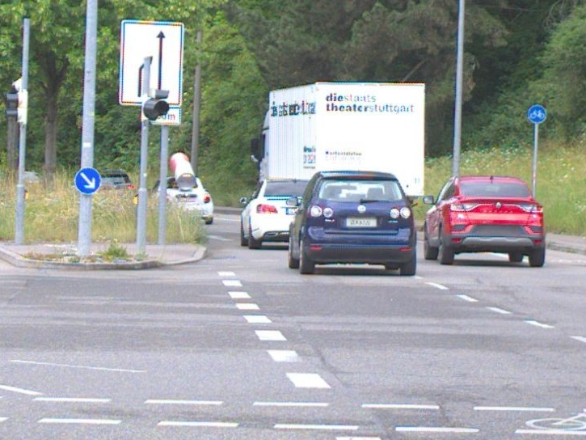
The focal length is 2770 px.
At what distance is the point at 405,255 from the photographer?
40.5 meters

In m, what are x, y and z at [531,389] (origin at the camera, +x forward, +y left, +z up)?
(19.79, -1.70, -1.20)

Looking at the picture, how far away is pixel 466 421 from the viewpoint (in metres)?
16.8

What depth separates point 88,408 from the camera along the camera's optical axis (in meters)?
17.4

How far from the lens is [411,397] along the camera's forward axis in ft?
61.4

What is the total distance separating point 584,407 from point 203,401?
2.52 meters

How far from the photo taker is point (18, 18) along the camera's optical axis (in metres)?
60.7

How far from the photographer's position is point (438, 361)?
22606mm

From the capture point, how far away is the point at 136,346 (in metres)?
24.0

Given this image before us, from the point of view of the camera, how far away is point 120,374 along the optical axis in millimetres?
20597

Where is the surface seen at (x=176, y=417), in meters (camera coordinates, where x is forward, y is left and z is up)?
(16.85, 0.71, -1.20)

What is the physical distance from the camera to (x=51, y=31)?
171 feet

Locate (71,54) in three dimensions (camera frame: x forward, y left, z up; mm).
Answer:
(63738, 5114, 3786)
